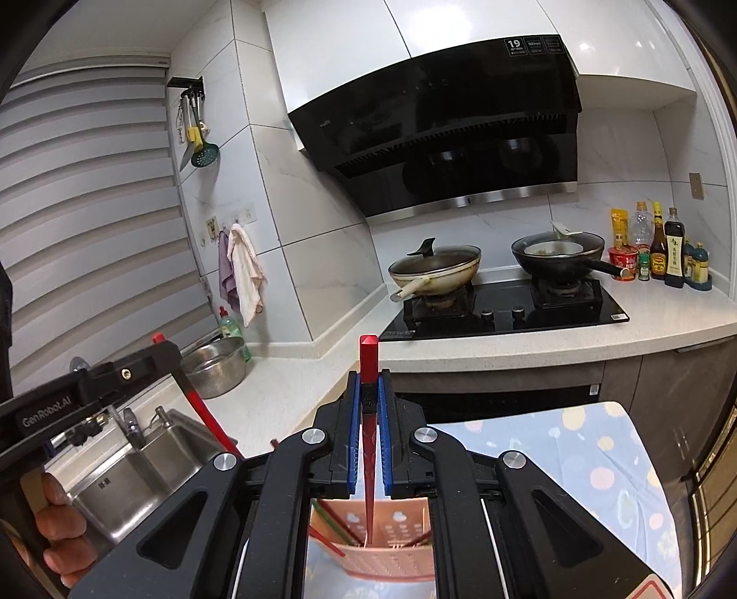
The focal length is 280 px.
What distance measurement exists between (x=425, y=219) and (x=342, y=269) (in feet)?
1.388

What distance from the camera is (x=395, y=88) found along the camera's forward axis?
636mm

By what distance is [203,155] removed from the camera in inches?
28.55

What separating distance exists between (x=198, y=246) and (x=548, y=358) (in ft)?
3.972

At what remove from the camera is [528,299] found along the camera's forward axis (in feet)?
2.755

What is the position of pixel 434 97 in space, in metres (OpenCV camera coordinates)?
(0.180, -0.600, 0.630)

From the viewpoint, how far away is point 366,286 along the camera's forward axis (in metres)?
1.200

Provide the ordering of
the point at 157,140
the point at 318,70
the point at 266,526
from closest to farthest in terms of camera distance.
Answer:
1. the point at 266,526
2. the point at 318,70
3. the point at 157,140

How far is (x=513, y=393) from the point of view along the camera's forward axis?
0.652 m

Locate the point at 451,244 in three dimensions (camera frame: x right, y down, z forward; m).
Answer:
(0.343, -0.276, 1.153)

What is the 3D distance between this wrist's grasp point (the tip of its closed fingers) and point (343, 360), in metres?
0.711

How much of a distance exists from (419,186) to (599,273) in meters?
0.790

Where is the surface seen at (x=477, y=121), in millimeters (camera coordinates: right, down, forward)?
(307, -541, 649)

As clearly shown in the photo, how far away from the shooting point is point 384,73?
603mm

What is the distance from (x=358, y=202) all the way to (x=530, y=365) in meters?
0.893

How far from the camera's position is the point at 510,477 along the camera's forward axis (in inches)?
2.37

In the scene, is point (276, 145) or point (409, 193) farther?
point (409, 193)

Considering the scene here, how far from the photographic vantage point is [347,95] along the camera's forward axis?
68.1 centimetres

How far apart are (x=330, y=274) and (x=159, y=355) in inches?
34.32

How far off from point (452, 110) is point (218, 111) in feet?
2.463

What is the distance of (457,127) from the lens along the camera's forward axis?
687 mm

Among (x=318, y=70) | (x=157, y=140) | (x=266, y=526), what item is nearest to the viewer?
(x=266, y=526)

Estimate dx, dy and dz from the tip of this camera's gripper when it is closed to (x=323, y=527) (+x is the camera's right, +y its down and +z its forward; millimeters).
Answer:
(-58, 224, 135)

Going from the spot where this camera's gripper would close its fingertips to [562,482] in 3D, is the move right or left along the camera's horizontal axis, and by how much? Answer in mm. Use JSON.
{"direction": "right", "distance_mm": 304}

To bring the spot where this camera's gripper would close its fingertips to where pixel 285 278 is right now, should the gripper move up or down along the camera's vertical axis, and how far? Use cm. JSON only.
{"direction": "up", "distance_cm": 12.7}

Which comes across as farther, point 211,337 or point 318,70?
point 211,337

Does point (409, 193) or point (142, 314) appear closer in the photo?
point (142, 314)
